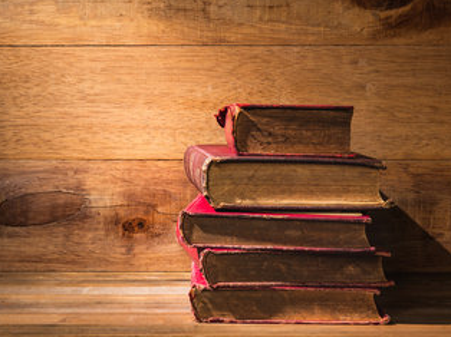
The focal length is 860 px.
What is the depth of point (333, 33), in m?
0.71
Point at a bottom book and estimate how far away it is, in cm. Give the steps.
Position in the image: (283, 304)
Opposite edges: (190, 298), (388, 317)
Span in the image = √((388 - 190)² + (317 - 298)²) = 199 px
Real span ≈ 13.5 cm
Distance from the camera = focal length · real span / span in the image = 860 · 13.5 / 199 = 58.3 cm
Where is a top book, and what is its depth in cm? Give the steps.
Position in the image: (286, 129)
Opposite edges: (219, 124), (349, 132)
Span in the image = √((349 - 219)² + (132 - 124)²) = 130 px
Real span ≈ 9.1 cm
Distance from the camera = focal length · real span / span in the image = 860 · 9.1 / 130 = 60.2 cm
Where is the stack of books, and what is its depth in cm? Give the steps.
Position in the image: (283, 220)
Opposite edges: (266, 105), (298, 320)
Span in the image = √((298 - 266)² + (320 - 105)²) = 217 px
Real span ≈ 14.9 cm
Distance from the camera = focal length · real span / span in the image = 860 · 14.9 / 217 = 59.1 cm
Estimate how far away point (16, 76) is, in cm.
70.3
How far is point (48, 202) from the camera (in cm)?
70.4
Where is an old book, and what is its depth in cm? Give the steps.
Position in the image: (283, 179)
Opposite edges: (186, 174), (378, 187)
Span in the image = √((378 - 186)² + (187 - 174)²) = 192 px
Real span ≈ 13.3 cm
Distance from the camera = focal length · real span / span in the image = 860 · 13.3 / 192 = 59.6 cm
